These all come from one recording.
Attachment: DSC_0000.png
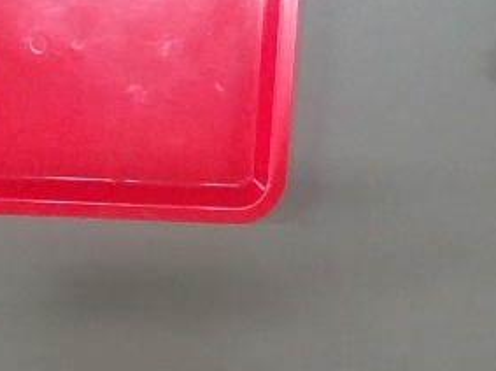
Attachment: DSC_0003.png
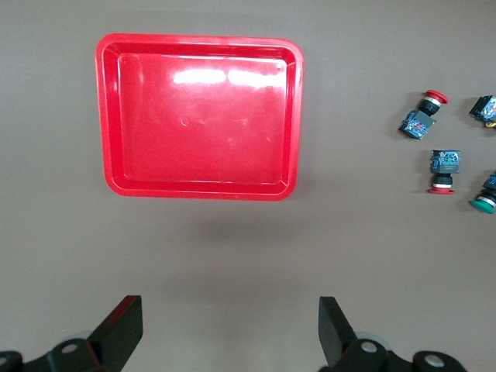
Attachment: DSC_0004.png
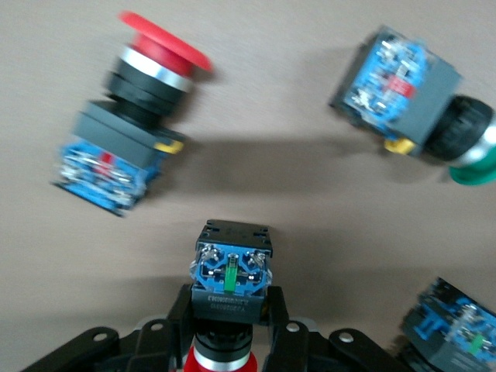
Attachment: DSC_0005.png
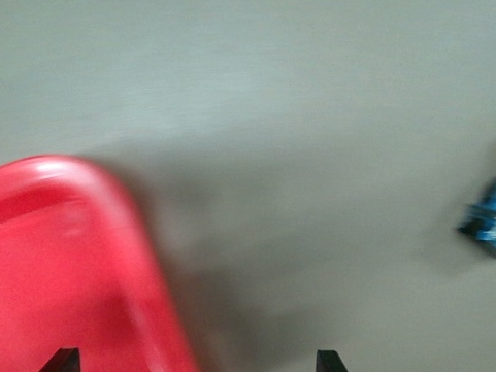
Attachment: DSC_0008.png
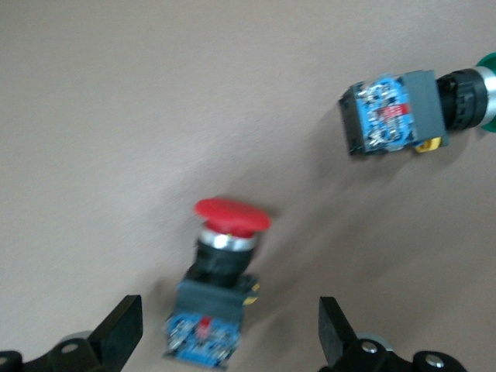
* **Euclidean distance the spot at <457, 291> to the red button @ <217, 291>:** 14 cm.
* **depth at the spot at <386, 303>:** 17 cm.
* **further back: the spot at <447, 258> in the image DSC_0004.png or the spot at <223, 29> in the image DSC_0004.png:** The spot at <447, 258> in the image DSC_0004.png.
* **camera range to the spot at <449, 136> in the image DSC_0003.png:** 53 cm.
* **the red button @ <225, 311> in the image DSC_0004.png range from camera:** 13 cm.
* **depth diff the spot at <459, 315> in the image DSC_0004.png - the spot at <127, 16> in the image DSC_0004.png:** 4 cm.
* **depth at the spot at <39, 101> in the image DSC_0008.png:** 17 cm.
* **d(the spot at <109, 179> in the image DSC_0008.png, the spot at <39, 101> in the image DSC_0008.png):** 6 cm.
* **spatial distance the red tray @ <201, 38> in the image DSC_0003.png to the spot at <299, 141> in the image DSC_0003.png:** 22 cm.
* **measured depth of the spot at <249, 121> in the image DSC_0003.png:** 52 cm.
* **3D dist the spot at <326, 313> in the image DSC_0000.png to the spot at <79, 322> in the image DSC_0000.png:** 21 cm.
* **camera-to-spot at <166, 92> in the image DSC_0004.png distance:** 12 cm.
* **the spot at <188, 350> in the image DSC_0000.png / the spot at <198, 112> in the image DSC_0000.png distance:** 21 cm.
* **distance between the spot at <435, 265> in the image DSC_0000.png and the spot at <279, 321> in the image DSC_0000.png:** 14 cm.
